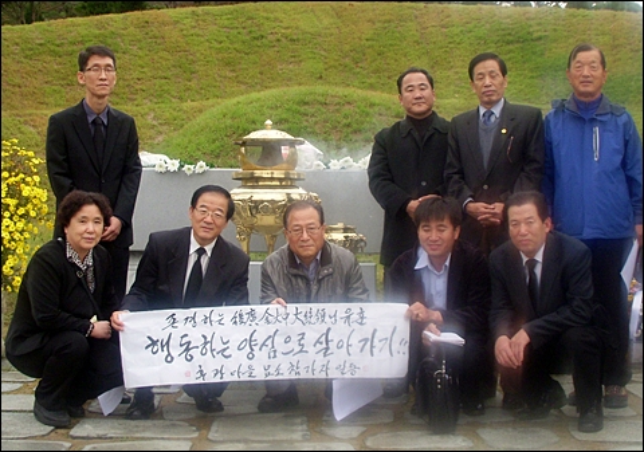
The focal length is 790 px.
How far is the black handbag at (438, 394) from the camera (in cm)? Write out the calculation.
Edges: (439, 343), (436, 433)
Physical size ≈ 35.5 cm
Apparent size = √((439 - 436)² + (433 - 343)²) = 90 px
Depth = focal length · physical size / apparent size = 790 · 35.5 / 90 = 311.6 cm
